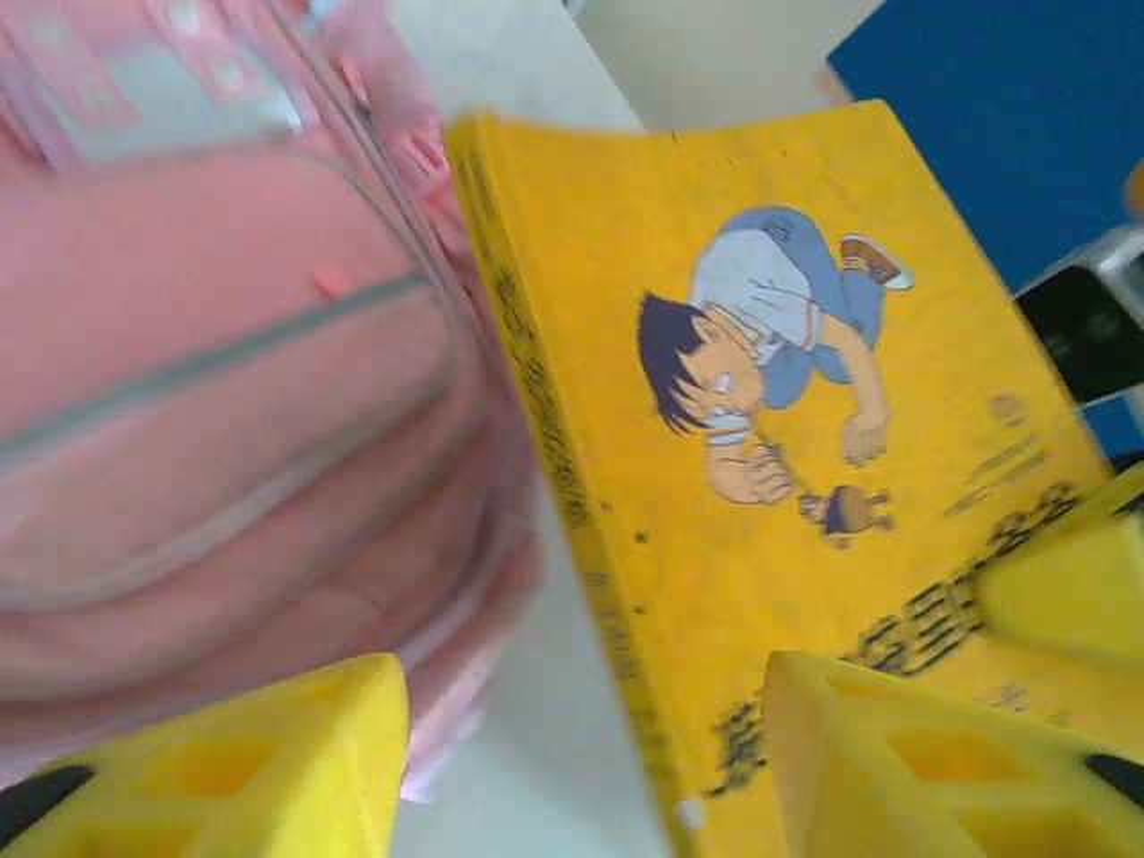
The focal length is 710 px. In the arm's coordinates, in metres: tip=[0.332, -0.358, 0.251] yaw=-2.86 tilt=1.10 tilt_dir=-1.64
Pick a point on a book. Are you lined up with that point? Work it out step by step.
Book: pixel (807, 447)
Where the gripper would land if it went straight down: (290, 779)
Gap right in the picture: about 0.072 m
Gap up in the picture: about 0.063 m
Picture right, in the arm's axes = (cos(yaw), sin(yaw)) = (cos(-2.86), sin(-2.86)) = (-0.961, -0.278)
Picture up, in the arm's axes = (-sin(yaw), cos(yaw)) = (0.278, -0.961)
Move = gap right * picture right + gap up * picture up = 0.072 * (-0.961, -0.278) + 0.063 * (0.278, -0.961) = (-0.052, -0.081) m
Goal = tip + move = (0.332, -0.358) + (-0.052, -0.081) = (0.280, -0.439) m
Length of the move = sqrt((-0.052)^2 + (-0.081)^2) = 0.096 m
Lined up (within 0.02 m)? 0.096 >= 0.02, so no
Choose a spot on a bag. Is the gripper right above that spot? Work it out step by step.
Bag: pixel (215, 394)
Where the gripper would land if it went straight down: (290, 779)
Gap right in the picture: about -0.049 m
Gap up in the picture: about 0.121 m
Picture right, in the arm's axes = (cos(yaw), sin(yaw)) = (cos(-2.86), sin(-2.86)) = (-0.961, -0.278)
Picture up, in the arm's axes = (-sin(yaw), cos(yaw)) = (0.278, -0.961)
Move = gap right * picture right + gap up * picture up = -0.049 * (-0.961, -0.278) + 0.121 * (0.278, -0.961) = (0.081, -0.103) m
Goal = tip + move = (0.332, -0.358) + (0.081, -0.103) = (0.413, -0.461) m
Length of the move = sqrt(0.081^2 + (-0.103)^2) = 0.131 m
Lined up (within 0.02 m)? 0.131 >= 0.02, so no
